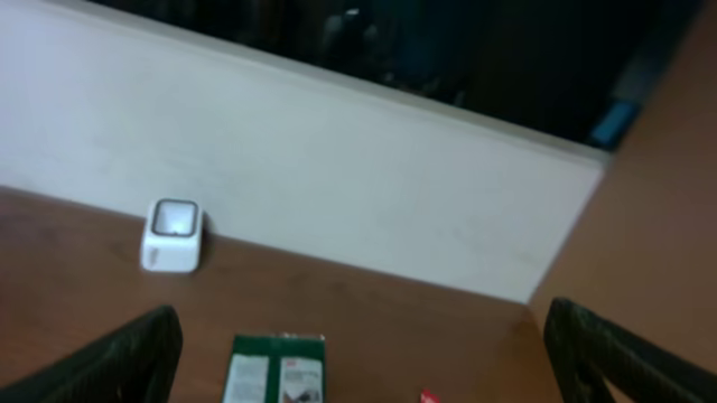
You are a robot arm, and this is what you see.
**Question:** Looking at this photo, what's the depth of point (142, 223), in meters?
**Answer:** 0.741 meters

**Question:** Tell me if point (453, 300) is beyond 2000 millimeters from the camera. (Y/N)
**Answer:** N

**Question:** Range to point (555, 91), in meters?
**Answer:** 0.705 meters

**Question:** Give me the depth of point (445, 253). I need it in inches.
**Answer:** 31.6 inches

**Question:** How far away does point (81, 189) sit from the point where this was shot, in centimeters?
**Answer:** 72.8 centimeters

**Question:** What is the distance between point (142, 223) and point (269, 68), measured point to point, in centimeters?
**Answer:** 41.3 centimeters

